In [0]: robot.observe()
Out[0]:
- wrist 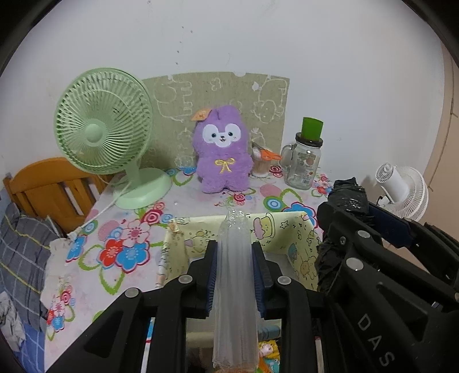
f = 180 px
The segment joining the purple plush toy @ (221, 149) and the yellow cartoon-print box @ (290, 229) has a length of 23.9cm.
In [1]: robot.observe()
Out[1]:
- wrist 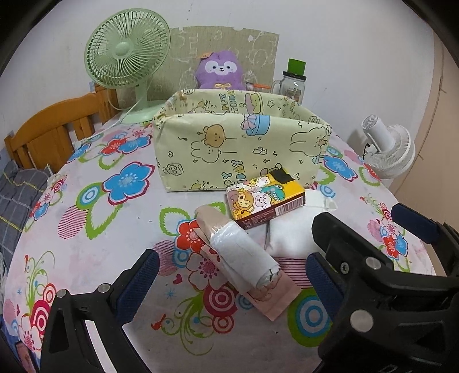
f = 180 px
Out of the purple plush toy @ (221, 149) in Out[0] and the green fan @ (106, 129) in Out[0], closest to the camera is the green fan.
